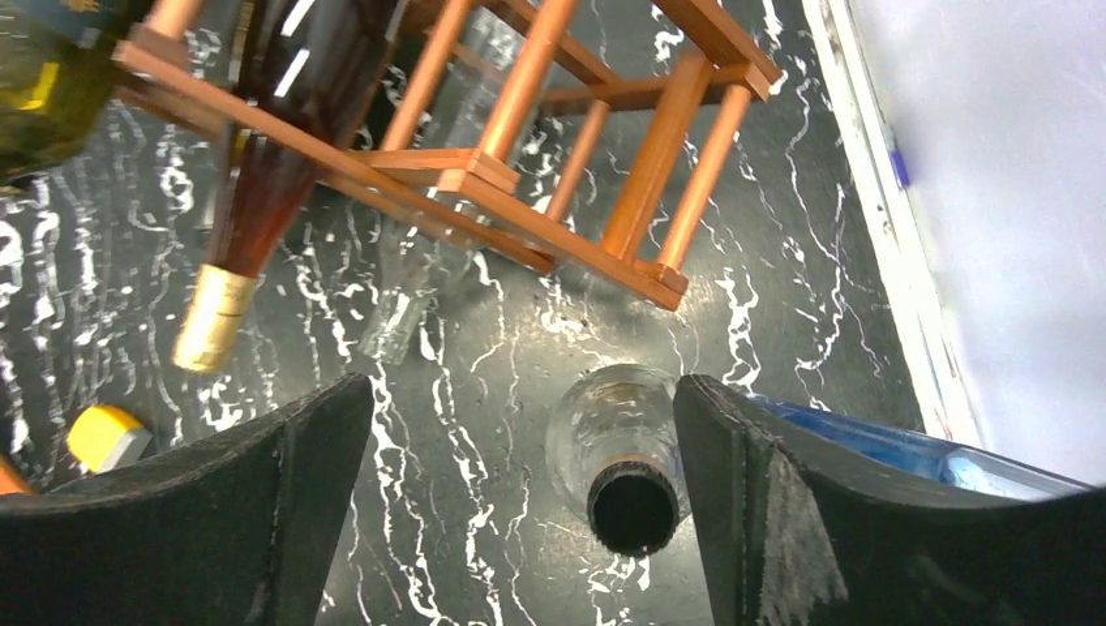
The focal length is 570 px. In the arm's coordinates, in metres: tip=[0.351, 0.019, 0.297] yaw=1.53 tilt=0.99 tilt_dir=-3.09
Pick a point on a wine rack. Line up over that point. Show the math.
Wine rack: at (724, 74)
Where the gripper would land: (594, 382)
Error right in the image ≈ 0.076 m
Error up in the image ≈ 0.148 m
Image right, in the arm's axes = (cos(yaw), sin(yaw)) = (cos(1.53), sin(1.53)) = (0.041, 0.999)
Image up, in the arm's axes = (-sin(yaw), cos(yaw)) = (-0.999, 0.041)
Move = error right × image right + error up × image up = 0.076 × (0.041, 0.999) + 0.148 × (-0.999, 0.041) = (-0.145, 0.082) m
Goal = tip + move = (0.351, 0.019) + (-0.145, 0.082) = (0.206, 0.101) m
Length of the move = √((-0.145)² + 0.082²) = 0.167 m
Lined up already (within 0.02 m)? 0.167 ≥ 0.02, so no
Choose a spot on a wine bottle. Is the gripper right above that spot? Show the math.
Wine bottle: at (59, 35)
Where the gripper would land: (594, 382)
Error right in the image ≈ -0.209 m
Error up in the image ≈ 0.150 m
Image right, in the arm's axes = (cos(yaw), sin(yaw)) = (cos(1.53), sin(1.53)) = (0.041, 0.999)
Image up, in the arm's axes = (-sin(yaw), cos(yaw)) = (-0.999, 0.041)
Move = error right × image right + error up × image up = -0.209 × (0.041, 0.999) + 0.150 × (-0.999, 0.041) = (-0.158, -0.203) m
Goal = tip + move = (0.351, 0.019) + (-0.158, -0.203) = (0.193, -0.184) m
Length of the move = √((-0.158)² + (-0.203)²) = 0.257 m
Lined up (within 0.02 m)? 0.257 ≥ 0.02, so no
